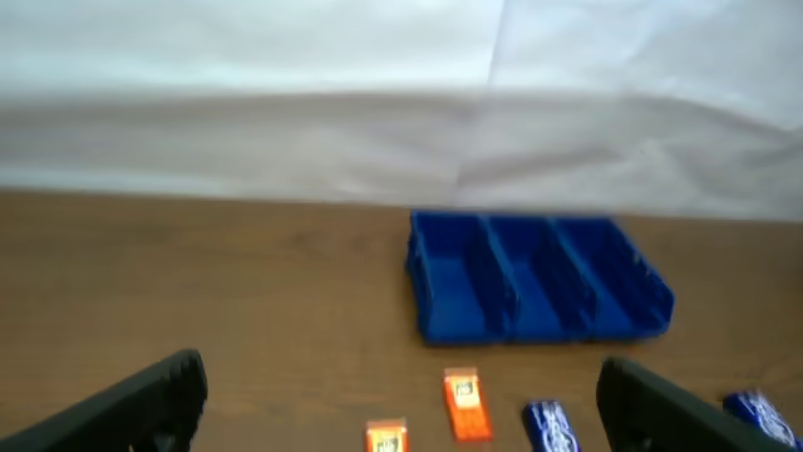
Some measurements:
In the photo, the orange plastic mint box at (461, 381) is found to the right of the gripper.
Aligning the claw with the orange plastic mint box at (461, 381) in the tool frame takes 2 in right and 10 in down.
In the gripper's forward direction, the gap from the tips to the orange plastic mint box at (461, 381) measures 9 in.
